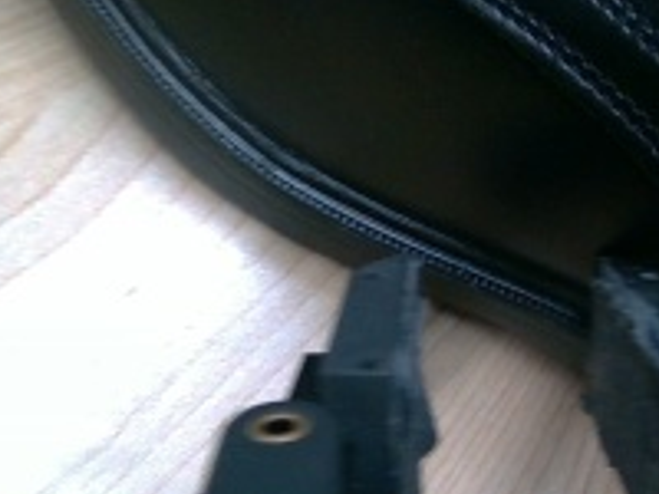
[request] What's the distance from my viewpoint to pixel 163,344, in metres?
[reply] 0.123 metres
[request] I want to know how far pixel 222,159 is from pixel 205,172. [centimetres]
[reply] 0.7 centimetres
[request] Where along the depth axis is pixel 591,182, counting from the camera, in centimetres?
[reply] 8.4 centimetres
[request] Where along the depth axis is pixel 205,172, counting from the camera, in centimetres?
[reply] 13.4 centimetres
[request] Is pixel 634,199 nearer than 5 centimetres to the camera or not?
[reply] no
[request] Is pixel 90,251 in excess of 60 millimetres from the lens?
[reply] yes
